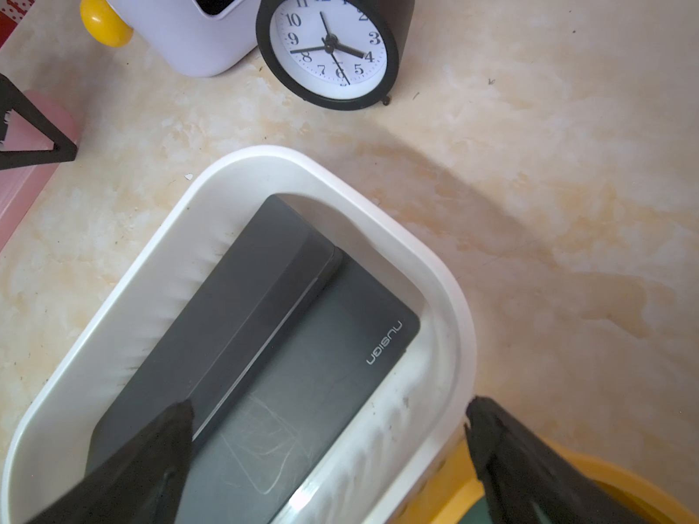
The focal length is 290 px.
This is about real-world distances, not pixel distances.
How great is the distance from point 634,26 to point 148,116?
360 mm

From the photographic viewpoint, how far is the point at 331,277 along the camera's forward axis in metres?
0.17

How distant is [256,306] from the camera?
0.14 metres

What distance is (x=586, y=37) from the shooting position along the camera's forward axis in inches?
7.69

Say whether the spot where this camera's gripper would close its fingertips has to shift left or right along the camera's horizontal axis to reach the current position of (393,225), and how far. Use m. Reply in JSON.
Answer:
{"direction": "right", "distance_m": 0.026}

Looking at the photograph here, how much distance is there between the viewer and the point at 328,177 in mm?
141

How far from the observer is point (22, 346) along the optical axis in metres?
0.24

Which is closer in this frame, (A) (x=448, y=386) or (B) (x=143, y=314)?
(A) (x=448, y=386)

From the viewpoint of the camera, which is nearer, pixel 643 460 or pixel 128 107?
pixel 643 460

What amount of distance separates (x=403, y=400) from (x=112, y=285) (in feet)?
0.80

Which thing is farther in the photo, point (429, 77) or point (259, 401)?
point (429, 77)

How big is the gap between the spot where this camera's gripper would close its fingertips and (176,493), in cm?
4.9

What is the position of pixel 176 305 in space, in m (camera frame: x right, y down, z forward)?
(-0.116, 0.027, 0.188)

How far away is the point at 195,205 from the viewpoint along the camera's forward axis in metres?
0.16

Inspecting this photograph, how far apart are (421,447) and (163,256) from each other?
15.7 centimetres

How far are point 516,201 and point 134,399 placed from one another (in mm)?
261

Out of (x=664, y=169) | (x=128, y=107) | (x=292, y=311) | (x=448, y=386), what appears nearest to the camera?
(x=448, y=386)

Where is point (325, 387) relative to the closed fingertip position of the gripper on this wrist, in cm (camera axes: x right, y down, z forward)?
(-0.7, 1.5, 6.6)

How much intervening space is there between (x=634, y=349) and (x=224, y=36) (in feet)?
1.03

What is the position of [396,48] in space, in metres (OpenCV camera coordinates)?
(0.025, -0.108, 0.160)

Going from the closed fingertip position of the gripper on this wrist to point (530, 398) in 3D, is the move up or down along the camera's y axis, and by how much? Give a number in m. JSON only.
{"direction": "down", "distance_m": 0.021}

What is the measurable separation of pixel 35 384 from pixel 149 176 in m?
0.19

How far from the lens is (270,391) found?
0.541 ft

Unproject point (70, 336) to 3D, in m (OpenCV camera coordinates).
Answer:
(-0.237, 0.059, 0.231)

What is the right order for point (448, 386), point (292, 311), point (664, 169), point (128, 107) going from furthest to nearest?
point (128, 107)
point (664, 169)
point (292, 311)
point (448, 386)

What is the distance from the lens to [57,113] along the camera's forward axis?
0.26 m

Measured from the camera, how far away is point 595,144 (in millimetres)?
186
